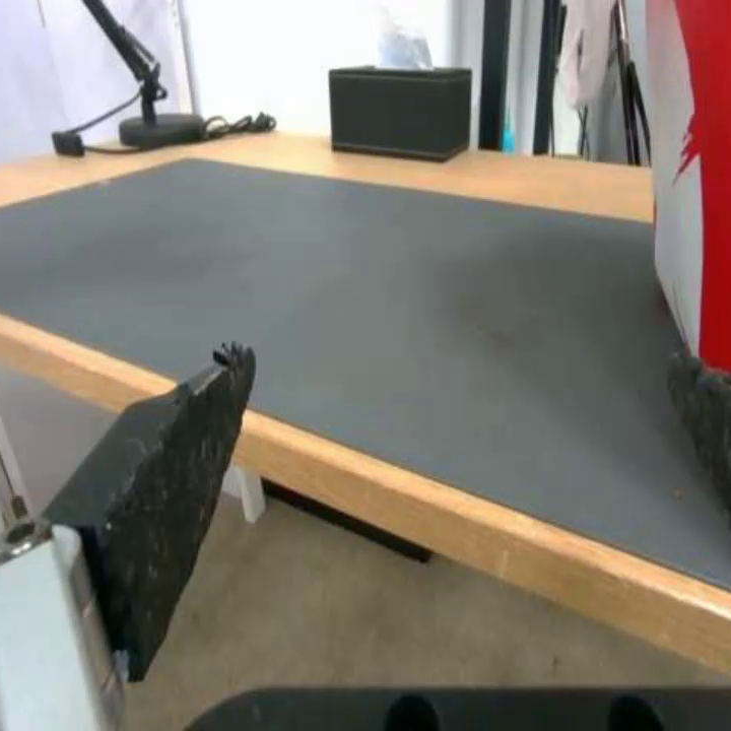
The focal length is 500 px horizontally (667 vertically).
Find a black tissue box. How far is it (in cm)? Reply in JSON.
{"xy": [399, 98], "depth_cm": 75.3}
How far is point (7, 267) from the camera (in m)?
0.44
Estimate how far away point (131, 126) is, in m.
0.86
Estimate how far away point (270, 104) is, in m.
1.00
